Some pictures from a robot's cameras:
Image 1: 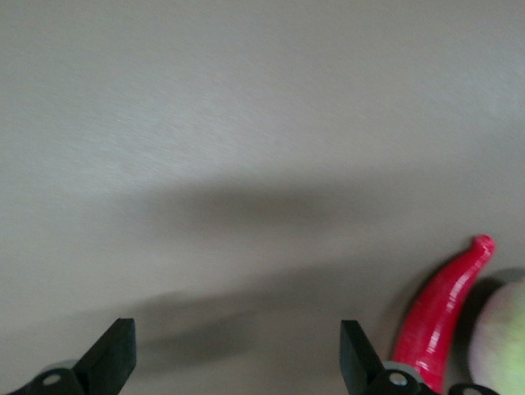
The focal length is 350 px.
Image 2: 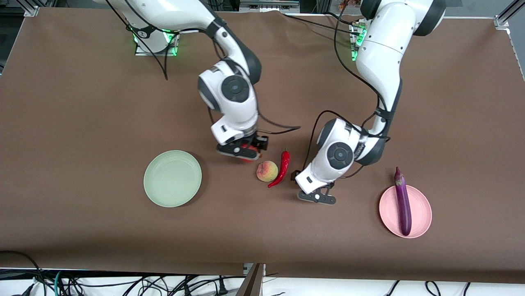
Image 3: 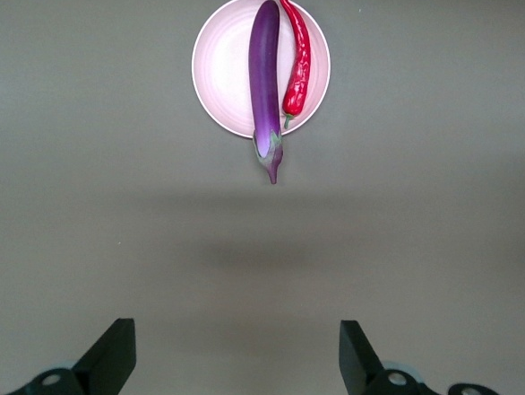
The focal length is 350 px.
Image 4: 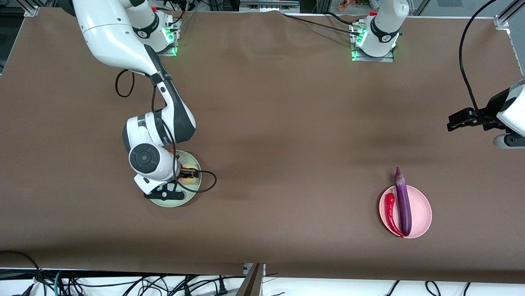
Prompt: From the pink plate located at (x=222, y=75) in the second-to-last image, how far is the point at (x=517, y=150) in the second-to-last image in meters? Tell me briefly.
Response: roughly 0.463 m

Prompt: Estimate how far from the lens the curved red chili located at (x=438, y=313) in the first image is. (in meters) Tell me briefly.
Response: About 0.179 m from the camera.

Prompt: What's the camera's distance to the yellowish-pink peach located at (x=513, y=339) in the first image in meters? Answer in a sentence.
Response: The yellowish-pink peach located at (x=513, y=339) in the first image sits about 0.156 m away.

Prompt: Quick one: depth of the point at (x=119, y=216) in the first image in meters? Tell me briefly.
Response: Roughly 0.179 m from the viewpoint.

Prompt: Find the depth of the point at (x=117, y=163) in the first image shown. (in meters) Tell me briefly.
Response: Roughly 0.177 m.

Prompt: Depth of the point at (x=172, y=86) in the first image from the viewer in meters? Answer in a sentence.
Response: I'd say 0.177 m.

